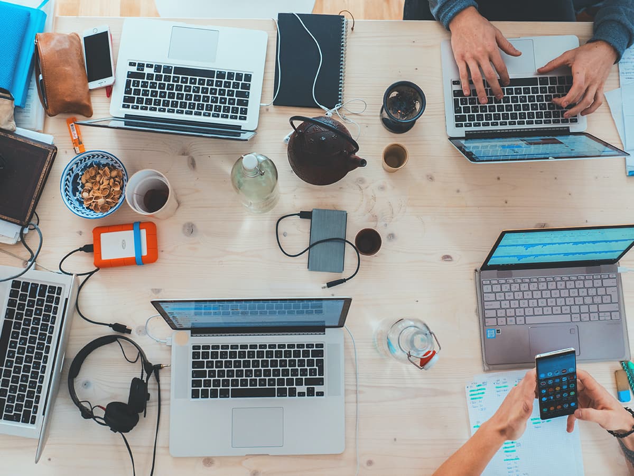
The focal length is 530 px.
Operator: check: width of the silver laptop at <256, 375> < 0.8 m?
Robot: Yes.
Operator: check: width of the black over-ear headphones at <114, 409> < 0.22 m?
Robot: Yes.
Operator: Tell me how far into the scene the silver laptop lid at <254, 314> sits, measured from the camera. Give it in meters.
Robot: About 1.020 m.
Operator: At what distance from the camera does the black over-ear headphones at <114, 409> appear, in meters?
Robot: About 1.020 m.
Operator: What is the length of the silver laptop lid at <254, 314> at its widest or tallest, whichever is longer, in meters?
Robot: About 0.359 m.
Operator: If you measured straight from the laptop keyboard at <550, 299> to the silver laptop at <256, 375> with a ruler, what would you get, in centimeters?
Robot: About 63.6 cm.
